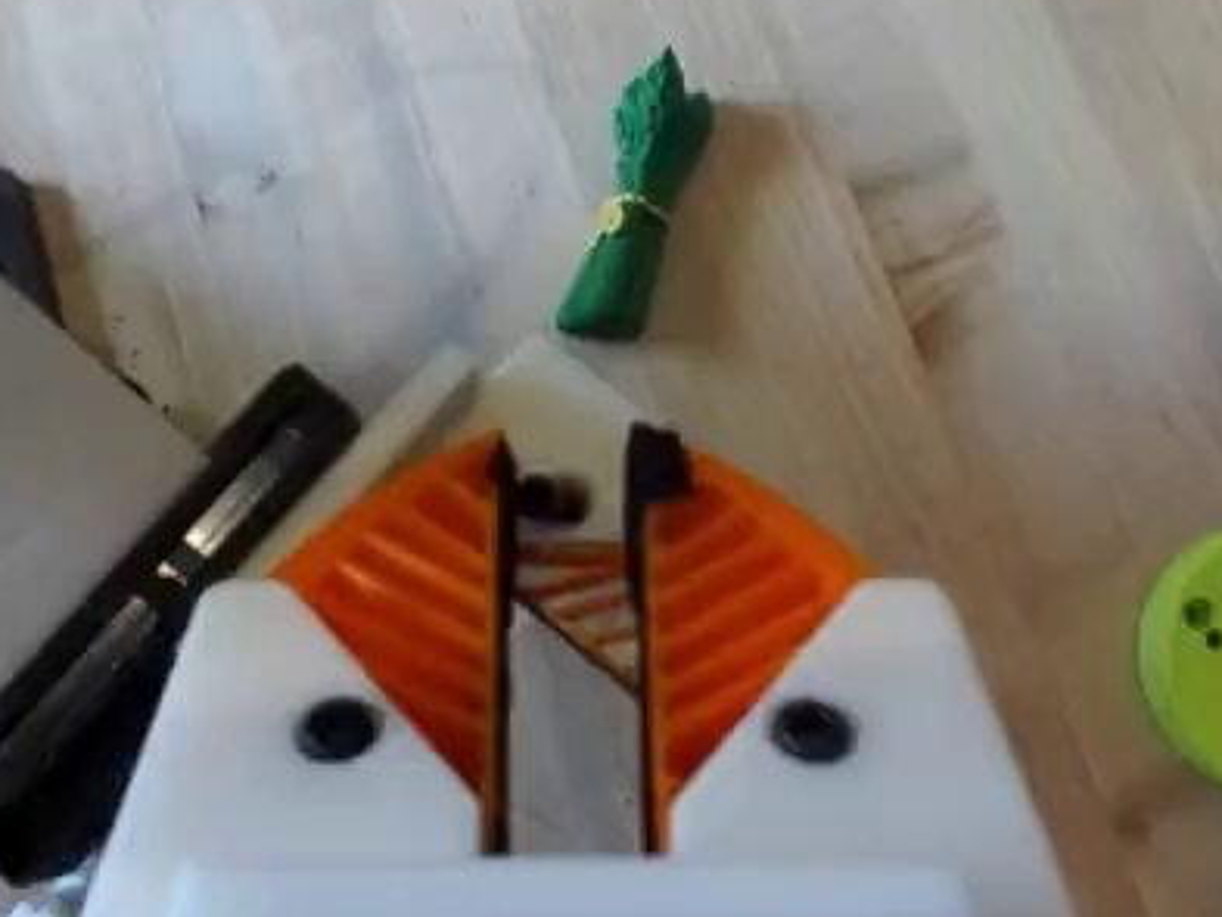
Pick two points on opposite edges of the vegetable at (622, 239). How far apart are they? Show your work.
True size ≈ 10.5 cm
Endpoints: (590, 338), (680, 63)
Size in the image = sqrt((680 - 590)^2 + (338 - 63)^2) = 289 px
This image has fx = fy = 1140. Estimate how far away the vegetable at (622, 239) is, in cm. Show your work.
Distance from the camera = focal length * true size / size in the image = 1140 * 10.5 / 289 = 41.4 cm
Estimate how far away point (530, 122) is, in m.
0.438
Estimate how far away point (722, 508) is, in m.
0.167
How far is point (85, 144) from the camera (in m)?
0.450
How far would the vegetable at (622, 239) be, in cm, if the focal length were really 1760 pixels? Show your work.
Distance from the camera = focal length * true size / size in the image = 1760 * 10.5 / 289 = 63.9 cm
